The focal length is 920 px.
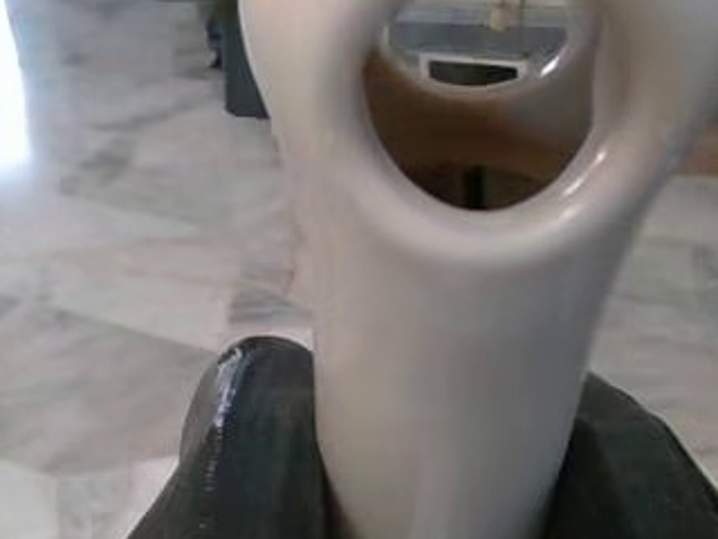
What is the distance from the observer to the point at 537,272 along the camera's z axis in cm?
6.1

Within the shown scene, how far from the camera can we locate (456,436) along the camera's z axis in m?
0.067

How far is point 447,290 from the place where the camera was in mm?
61

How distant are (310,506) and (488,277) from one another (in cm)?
2.3

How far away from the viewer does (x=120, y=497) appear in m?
1.103

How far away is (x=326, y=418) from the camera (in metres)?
0.074

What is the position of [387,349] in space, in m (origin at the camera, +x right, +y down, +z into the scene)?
(0.002, 0.006, 0.064)

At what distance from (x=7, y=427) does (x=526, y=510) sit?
4.041 feet

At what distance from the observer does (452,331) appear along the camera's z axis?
0.062 metres

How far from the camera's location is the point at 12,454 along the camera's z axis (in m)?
1.155

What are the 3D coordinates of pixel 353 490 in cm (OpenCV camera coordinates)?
(0.0, 1.8, 7.4)

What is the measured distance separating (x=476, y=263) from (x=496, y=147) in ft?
0.051

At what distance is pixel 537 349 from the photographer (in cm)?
6.4

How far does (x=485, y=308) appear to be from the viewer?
0.200 feet

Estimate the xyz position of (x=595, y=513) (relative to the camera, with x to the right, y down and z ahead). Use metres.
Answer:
(0.019, 0.019, 0.072)
